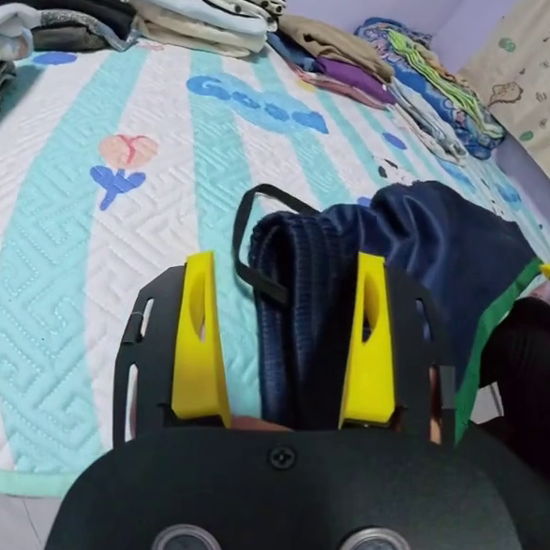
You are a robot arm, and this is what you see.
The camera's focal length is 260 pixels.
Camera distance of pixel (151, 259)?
~26.9 centimeters.

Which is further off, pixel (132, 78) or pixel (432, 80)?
Pixel (432, 80).

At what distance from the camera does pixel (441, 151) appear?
~106.6 centimeters.

